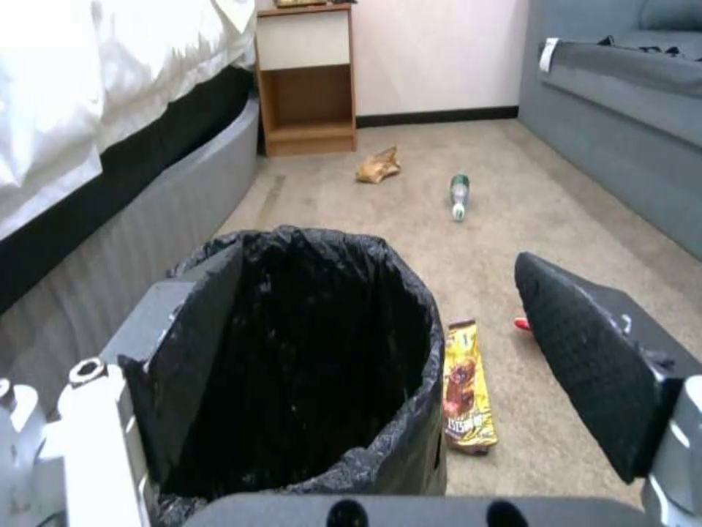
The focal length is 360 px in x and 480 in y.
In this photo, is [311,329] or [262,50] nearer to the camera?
[311,329]

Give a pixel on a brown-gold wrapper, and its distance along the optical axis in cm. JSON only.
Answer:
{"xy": [466, 387], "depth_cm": 58.4}

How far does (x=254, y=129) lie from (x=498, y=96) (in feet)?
3.99

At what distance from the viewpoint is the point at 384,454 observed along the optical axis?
206 millimetres

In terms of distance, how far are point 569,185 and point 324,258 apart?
1090 millimetres

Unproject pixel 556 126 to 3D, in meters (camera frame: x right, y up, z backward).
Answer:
(0.808, 0.397, -1.378)

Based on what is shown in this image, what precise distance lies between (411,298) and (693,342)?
0.67 metres

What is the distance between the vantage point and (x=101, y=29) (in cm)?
55.9

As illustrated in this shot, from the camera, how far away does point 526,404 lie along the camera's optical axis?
1.845 ft

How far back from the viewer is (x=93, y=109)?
20.18 inches

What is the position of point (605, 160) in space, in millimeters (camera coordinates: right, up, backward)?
(792, 235, -1084)

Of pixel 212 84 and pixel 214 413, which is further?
pixel 212 84

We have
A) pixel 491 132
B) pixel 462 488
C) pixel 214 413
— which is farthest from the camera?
pixel 491 132

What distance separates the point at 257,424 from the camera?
1.347 feet

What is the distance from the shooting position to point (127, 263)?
0.74 m

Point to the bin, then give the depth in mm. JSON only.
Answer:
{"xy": [413, 309], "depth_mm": 303}

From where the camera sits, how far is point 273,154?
61.23 inches

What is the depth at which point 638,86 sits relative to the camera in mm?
932

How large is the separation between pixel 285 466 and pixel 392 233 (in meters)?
0.64
